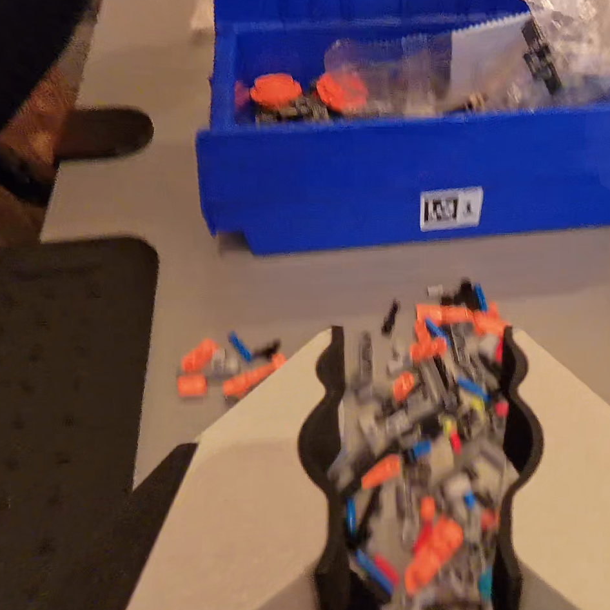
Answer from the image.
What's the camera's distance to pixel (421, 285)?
34.6 centimetres.
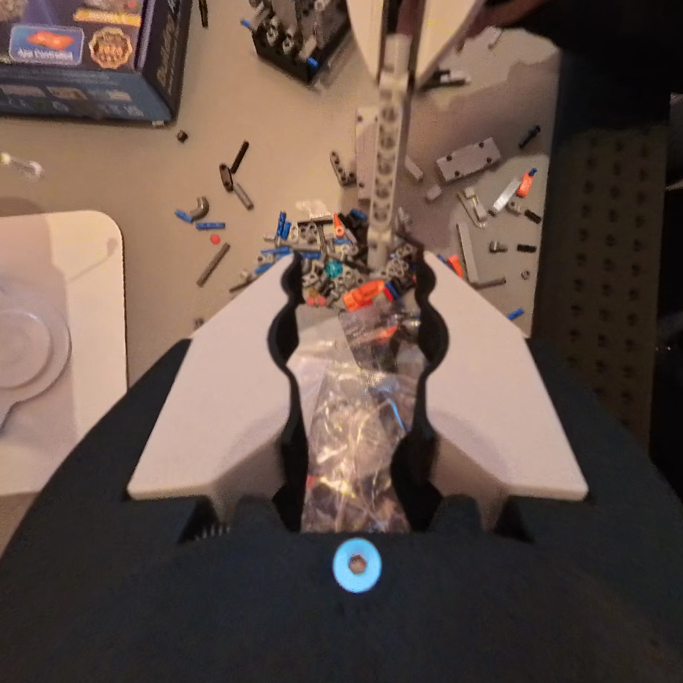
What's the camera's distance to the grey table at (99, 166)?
33.6 centimetres.
